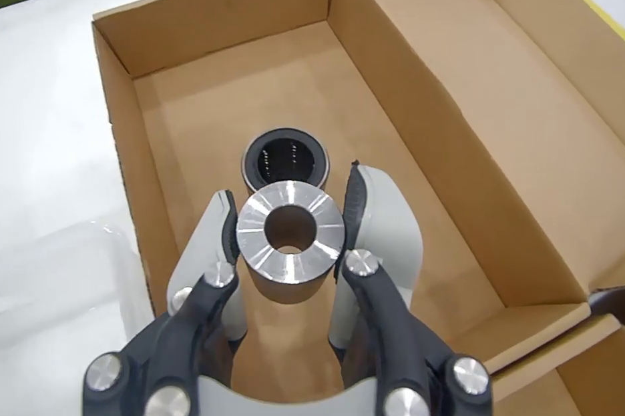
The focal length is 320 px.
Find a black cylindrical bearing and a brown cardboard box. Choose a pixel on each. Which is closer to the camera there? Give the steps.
Black cylindrical bearing: pixel (250, 161), depth ≈ 18.4 cm
Brown cardboard box: pixel (193, 112), depth ≈ 27.9 cm
Compare the depths: 18.4 < 27.9
Closer to the camera: black cylindrical bearing
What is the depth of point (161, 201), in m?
0.24
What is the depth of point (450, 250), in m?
0.23
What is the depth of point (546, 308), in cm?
17.6
